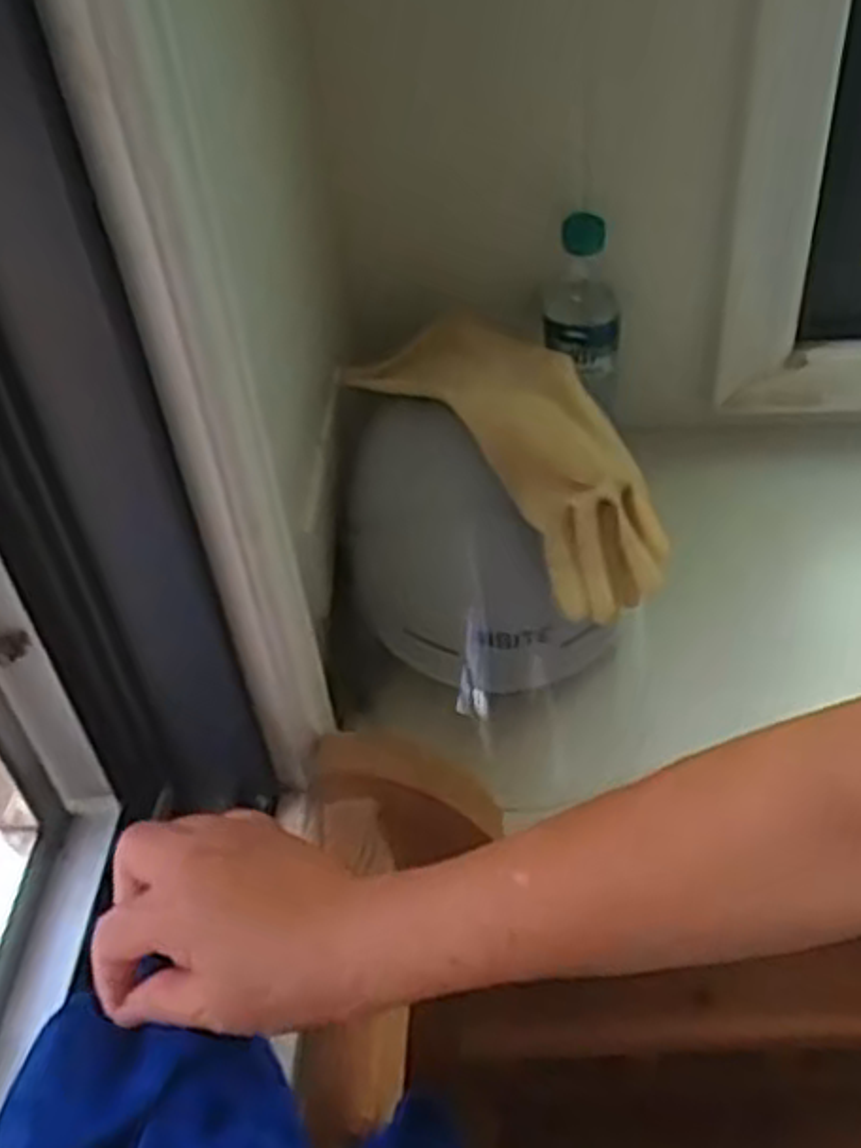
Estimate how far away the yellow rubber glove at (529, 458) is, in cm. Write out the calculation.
Edges: (419, 331), (660, 584)
Physical size ≈ 23.4 cm
Size in pixels = √((660 - 419)² + (584 - 331)²) = 349 px
Focal length ≈ 1120 px
Distance from the camera = focal length × physical size / size in pixels = 1120 × 23.4 / 349 = 75.1 cm
